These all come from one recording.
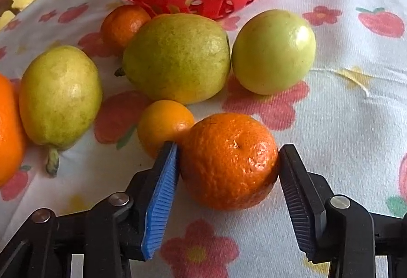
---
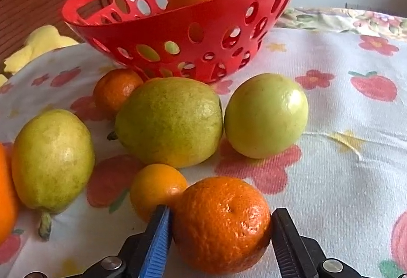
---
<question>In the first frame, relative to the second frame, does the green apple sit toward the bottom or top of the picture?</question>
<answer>top</answer>
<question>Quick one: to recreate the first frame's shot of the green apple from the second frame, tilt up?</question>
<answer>no</answer>
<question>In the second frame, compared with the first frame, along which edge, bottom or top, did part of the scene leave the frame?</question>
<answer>bottom</answer>
